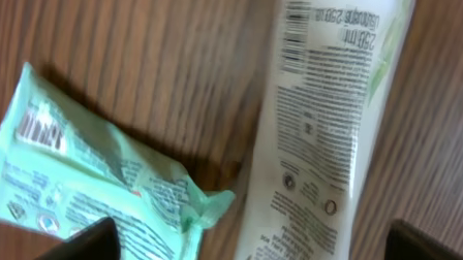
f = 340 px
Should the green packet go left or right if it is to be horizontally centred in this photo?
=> right
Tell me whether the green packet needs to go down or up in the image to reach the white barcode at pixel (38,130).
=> up
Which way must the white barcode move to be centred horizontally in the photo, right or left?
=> right
